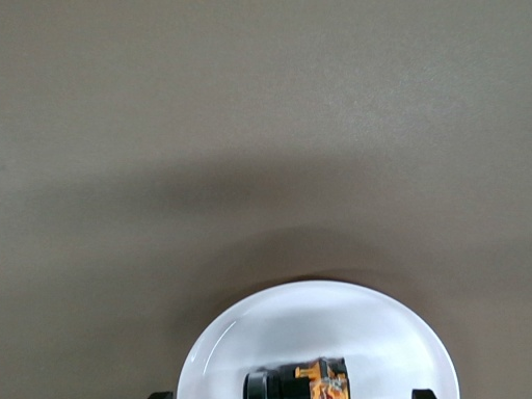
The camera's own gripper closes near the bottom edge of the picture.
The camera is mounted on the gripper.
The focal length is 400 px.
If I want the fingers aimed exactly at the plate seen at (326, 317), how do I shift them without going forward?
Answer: 0.017 meters to the right, 0.004 meters up.
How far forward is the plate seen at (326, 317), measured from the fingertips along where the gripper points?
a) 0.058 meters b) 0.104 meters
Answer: b
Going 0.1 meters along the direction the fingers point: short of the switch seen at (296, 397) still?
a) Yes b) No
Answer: b
